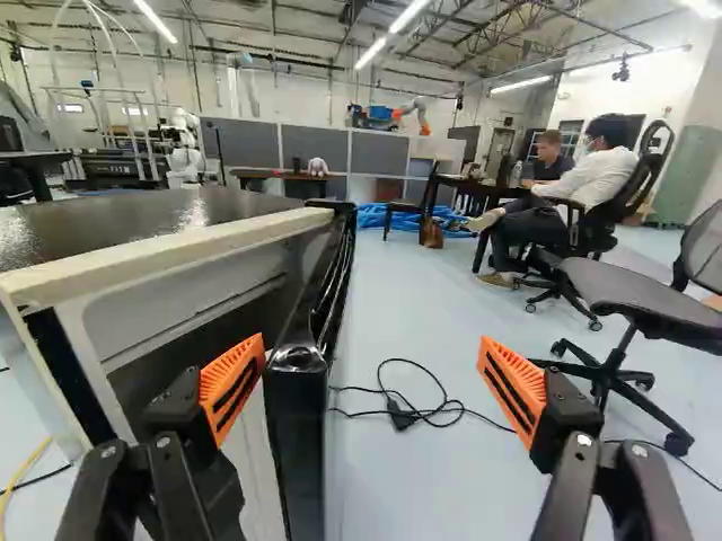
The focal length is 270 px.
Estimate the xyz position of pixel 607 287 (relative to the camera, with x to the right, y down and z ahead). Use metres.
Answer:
(0.851, 0.023, 0.962)

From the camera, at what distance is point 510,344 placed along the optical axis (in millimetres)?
1546

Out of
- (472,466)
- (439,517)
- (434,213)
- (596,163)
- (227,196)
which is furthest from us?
(434,213)

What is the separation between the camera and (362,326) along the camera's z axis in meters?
1.60

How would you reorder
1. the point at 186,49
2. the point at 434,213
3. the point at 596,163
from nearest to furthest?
the point at 596,163
the point at 434,213
the point at 186,49

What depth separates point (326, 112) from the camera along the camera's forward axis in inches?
266.59

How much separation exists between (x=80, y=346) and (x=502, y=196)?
2465 millimetres

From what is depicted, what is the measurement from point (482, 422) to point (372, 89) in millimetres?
7816

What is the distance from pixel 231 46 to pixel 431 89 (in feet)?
15.68

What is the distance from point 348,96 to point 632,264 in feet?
22.20

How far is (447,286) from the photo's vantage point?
7.256 ft

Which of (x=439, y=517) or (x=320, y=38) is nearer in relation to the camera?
(x=439, y=517)

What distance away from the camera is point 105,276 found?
0.24 metres

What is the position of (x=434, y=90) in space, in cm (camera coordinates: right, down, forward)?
(166.3, -503.1, 704.2)

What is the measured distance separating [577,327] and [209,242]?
2153 mm

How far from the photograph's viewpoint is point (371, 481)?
81.6cm

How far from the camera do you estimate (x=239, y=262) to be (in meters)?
0.47

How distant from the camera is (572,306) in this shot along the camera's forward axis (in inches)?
80.76

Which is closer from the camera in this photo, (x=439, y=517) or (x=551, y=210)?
(x=439, y=517)

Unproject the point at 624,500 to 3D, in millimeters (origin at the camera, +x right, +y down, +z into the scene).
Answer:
(93, 81, 95)

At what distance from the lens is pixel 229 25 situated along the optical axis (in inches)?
213.85

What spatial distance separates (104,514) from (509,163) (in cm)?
253.2

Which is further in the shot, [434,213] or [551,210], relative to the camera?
[434,213]
